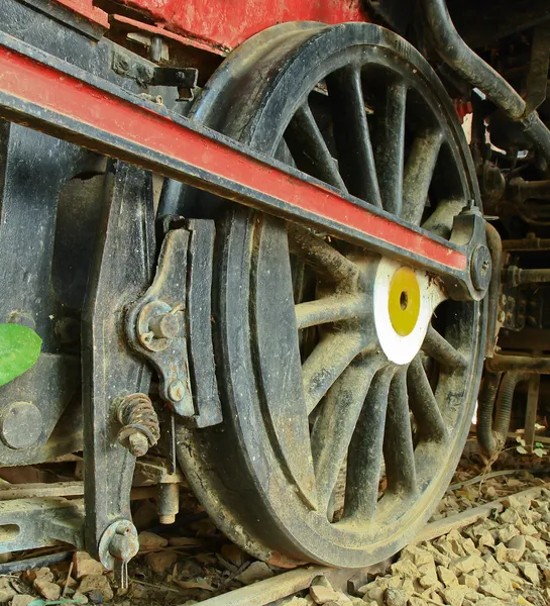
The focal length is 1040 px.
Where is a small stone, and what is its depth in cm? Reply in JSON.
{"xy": [255, 573], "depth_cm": 252.5}
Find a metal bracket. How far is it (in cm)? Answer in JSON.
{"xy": [166, 324], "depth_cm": 192.0}
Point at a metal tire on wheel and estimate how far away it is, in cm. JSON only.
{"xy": [335, 306], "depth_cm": 240.8}
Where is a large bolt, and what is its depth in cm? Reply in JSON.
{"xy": [480, 268], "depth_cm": 282.2}
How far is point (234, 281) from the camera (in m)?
2.063
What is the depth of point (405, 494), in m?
2.700
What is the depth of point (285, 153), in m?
2.452
